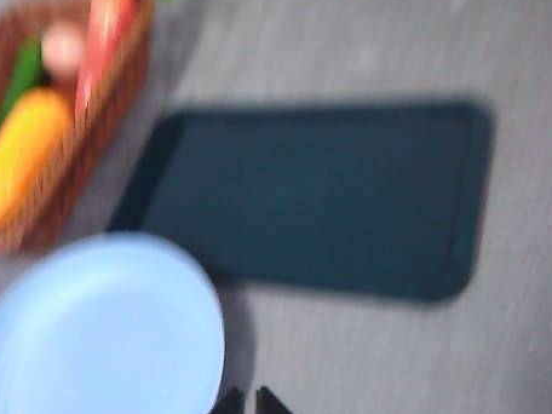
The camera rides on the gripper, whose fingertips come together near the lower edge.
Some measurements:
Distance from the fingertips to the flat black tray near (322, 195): 27 centimetres.
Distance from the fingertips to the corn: 37 centimetres.
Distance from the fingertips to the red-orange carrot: 42 centimetres.
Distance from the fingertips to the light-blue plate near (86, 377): 28 centimetres.
